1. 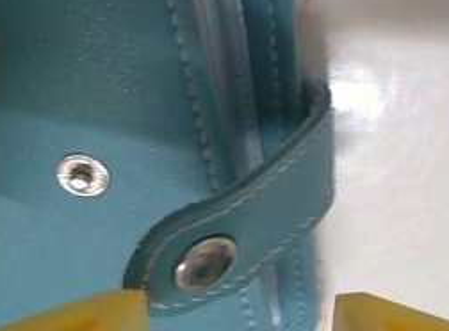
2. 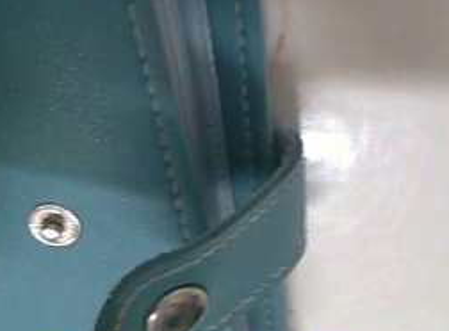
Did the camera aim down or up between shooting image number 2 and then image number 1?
Down.

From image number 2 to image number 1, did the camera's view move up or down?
Down.

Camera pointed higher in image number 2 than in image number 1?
Yes.

